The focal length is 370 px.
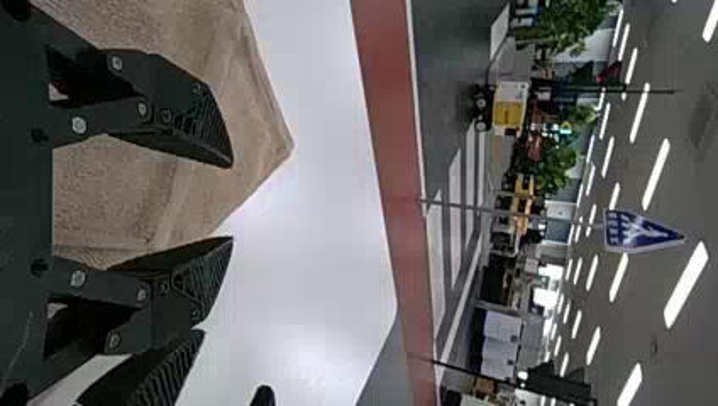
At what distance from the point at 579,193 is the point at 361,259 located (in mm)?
12796

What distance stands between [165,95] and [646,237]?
329.9 cm

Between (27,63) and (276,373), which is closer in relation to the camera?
(27,63)

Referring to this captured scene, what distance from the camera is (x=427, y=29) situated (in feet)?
10.522

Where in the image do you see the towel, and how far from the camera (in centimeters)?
(246,144), 31.8 centimeters

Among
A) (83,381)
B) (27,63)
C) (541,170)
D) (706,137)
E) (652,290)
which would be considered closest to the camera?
(27,63)

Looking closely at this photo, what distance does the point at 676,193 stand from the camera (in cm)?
473.5

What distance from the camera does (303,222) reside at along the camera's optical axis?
431 mm

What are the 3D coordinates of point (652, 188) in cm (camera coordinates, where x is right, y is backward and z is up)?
(458.0, -566.1, 20.1)

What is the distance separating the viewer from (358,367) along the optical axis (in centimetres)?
64.0

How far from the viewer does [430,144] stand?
3.760 m

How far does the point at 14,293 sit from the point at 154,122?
0.241 ft

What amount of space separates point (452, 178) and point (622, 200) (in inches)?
192.24

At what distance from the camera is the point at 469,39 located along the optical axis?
464.7 cm

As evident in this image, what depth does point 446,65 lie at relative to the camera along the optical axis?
3849mm

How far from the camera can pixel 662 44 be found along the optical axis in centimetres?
638.4

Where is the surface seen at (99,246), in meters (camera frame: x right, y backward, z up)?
(-0.158, -0.221, -0.027)

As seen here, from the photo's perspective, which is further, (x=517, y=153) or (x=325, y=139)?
(x=517, y=153)
